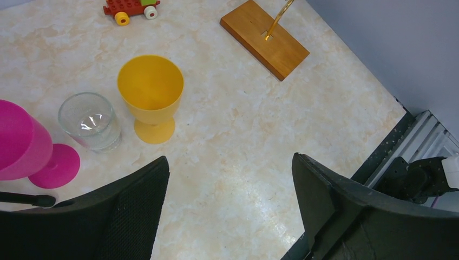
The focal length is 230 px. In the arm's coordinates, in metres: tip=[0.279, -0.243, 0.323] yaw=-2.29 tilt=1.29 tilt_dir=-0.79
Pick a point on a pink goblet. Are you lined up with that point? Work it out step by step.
Pink goblet: pixel (39, 160)
Going straight down, the gripper lands at: (191, 205)
Offset right in the image ≈ -0.193 m
Offset up in the image ≈ 0.033 m
Image right, in the arm's axes = (cos(yaw), sin(yaw)) = (cos(-2.29), sin(-2.29)) = (-0.659, -0.752)
Image up, in the arm's axes = (-sin(yaw), cos(yaw)) = (0.752, -0.659)
Move = offset right * image right + offset up * image up = -0.193 * (-0.659, -0.752) + 0.033 * (0.752, -0.659) = (0.152, 0.123) m
New position = tip + move = (0.279, -0.243) + (0.152, 0.123) = (0.431, -0.120) m
Length of the move = sqrt(0.152^2 + 0.123^2) = 0.196 m
Lined up (within 0.02 m)? 0.196 >= 0.02, so no
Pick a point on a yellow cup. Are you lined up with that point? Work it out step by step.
Yellow cup: pixel (150, 77)
Going straight down, the gripper lands at: (191, 205)
Offset right in the image ≈ -0.084 m
Offset up in the image ≈ 0.167 m
Image right, in the arm's axes = (cos(yaw), sin(yaw)) = (cos(-2.29), sin(-2.29)) = (-0.659, -0.752)
Image up, in the arm's axes = (-sin(yaw), cos(yaw)) = (0.752, -0.659)
Move = offset right * image right + offset up * image up = -0.084 * (-0.659, -0.752) + 0.167 * (0.752, -0.659) = (0.181, -0.047) m
New position = tip + move = (0.279, -0.243) + (0.181, -0.047) = (0.460, -0.290) m
Length of the move = sqrt(0.181^2 + (-0.047)^2) = 0.187 m
Lined up (within 0.02 m)? 0.187 >= 0.02, so no
